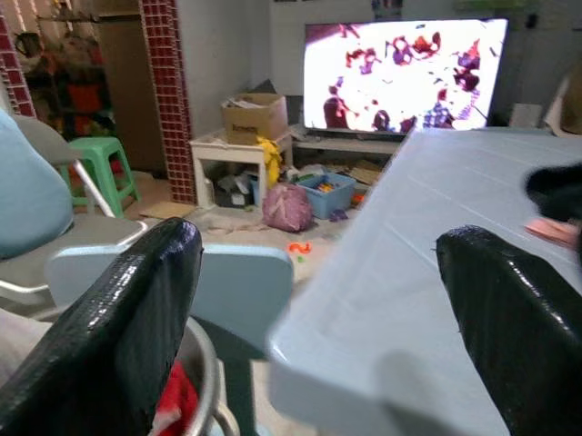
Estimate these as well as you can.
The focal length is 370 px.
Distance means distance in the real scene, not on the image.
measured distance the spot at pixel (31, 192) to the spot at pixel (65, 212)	9.5 cm
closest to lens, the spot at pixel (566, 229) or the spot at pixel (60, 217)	the spot at pixel (566, 229)
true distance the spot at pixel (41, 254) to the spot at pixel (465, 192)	98.3 cm
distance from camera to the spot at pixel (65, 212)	103.3 cm
